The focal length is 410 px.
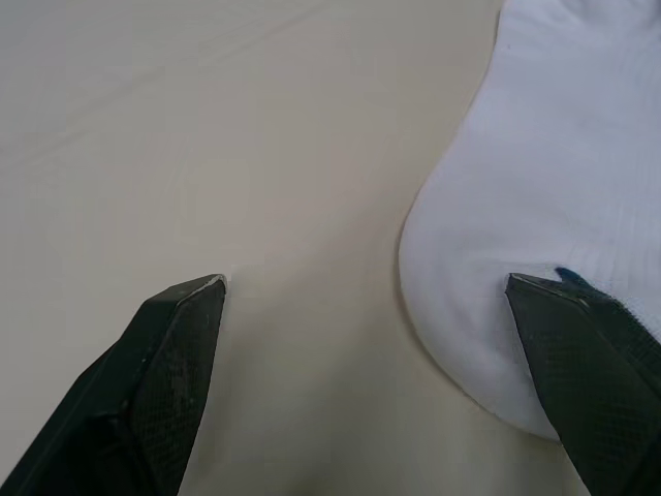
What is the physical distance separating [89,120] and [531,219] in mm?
163

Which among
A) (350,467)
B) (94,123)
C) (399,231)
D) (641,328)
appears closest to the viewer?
(641,328)

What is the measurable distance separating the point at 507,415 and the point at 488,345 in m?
0.016

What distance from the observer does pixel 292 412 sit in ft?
0.303

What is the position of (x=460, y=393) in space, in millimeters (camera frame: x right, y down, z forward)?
(30, 34, 94)

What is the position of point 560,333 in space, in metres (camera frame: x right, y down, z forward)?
(0.043, 0.016, 0.076)

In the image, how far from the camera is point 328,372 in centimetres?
9.7

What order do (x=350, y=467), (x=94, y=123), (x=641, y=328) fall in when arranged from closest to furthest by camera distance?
(x=641, y=328) → (x=350, y=467) → (x=94, y=123)

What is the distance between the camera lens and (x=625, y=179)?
12.7 cm

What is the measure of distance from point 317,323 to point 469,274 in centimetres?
4.2

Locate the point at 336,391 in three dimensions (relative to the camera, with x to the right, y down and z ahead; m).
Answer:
(0.001, 0.034, 0.095)

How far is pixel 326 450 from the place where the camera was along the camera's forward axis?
0.089 metres

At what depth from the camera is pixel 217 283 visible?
100 mm

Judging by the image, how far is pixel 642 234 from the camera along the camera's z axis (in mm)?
115

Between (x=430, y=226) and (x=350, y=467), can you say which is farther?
(x=430, y=226)

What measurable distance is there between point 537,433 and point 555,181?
7.6cm

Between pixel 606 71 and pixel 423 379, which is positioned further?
pixel 606 71

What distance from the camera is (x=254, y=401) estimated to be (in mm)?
93

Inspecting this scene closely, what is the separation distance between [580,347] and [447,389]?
0.109 feet

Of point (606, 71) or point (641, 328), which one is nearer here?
point (641, 328)

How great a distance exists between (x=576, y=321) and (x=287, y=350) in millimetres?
62

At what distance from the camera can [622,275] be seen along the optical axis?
10.7 centimetres

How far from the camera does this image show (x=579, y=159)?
0.432 ft
